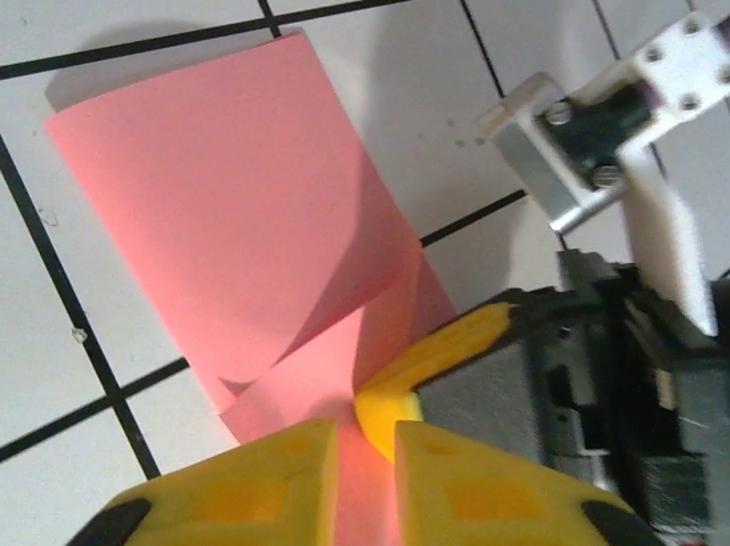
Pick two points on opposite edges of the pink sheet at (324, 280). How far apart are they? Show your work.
Actual size ≈ 9.6 cm
Edges: (191, 361), (410, 229)
Size in the image = √((410 - 191)² + (361 - 229)²) = 256 px
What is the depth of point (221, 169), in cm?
17.9
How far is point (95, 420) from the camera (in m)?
0.150
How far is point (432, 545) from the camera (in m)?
0.059
